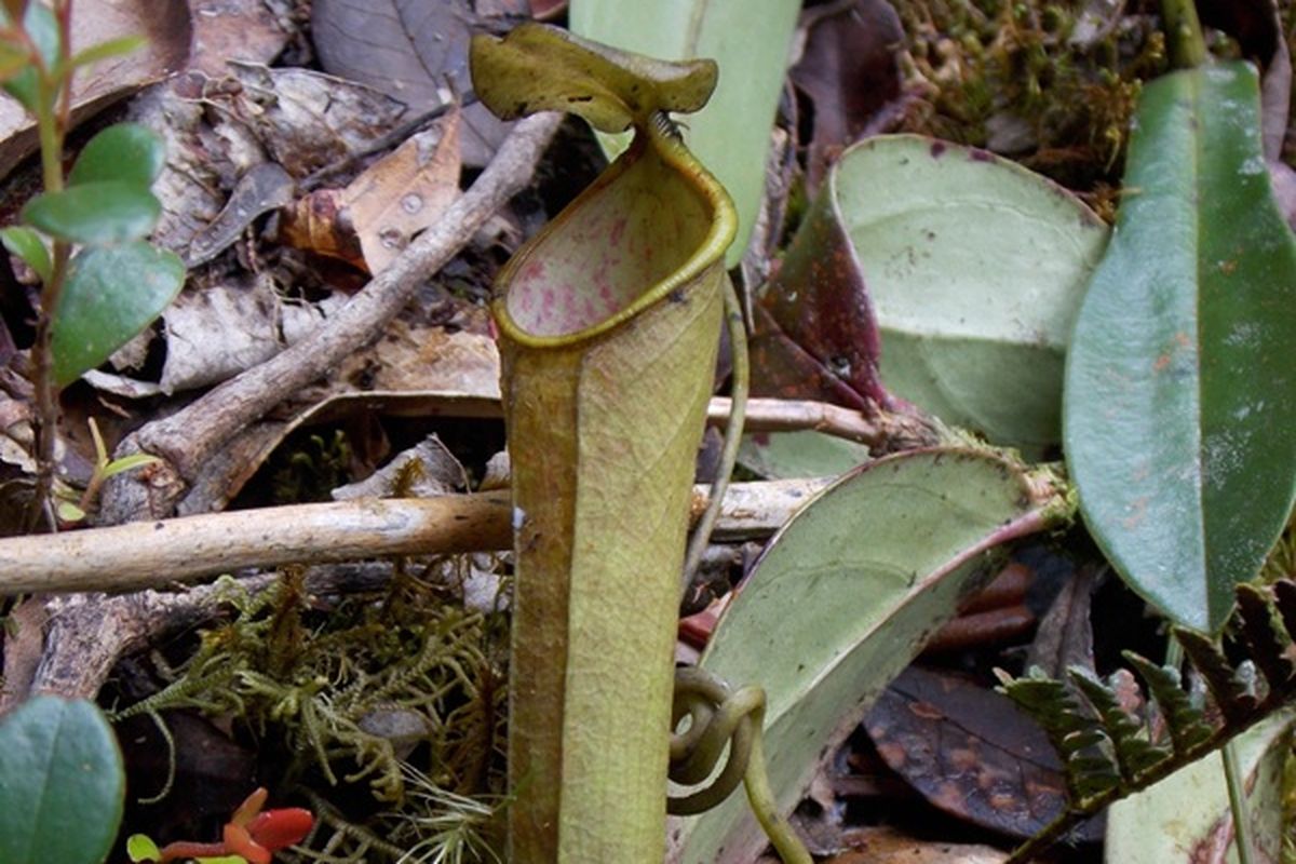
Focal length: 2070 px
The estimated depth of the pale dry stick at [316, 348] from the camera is 43.0 centimeters.
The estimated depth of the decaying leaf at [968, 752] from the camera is 43.7 centimeters.
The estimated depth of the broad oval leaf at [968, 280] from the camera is 49.2 centimeters.
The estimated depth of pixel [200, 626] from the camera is 39.9 centimeters.
